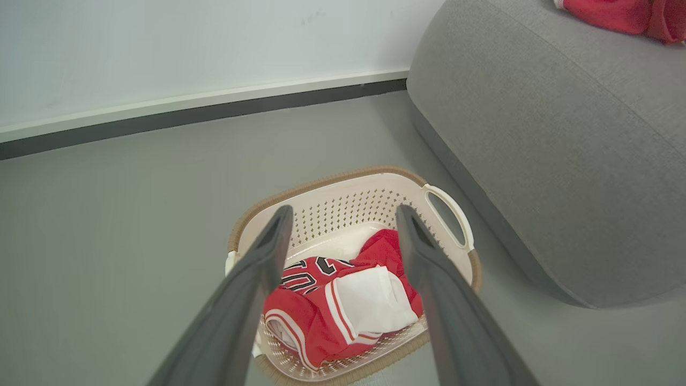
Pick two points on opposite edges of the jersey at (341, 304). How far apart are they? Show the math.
True span ≈ 15.6 cm
Edges: (323, 257), (360, 353)
Span in pixels = √((360 − 323)² + (353 − 257)²) = 103 px
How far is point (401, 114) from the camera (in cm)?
69.3
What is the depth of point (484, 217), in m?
0.50
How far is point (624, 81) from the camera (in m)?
0.29
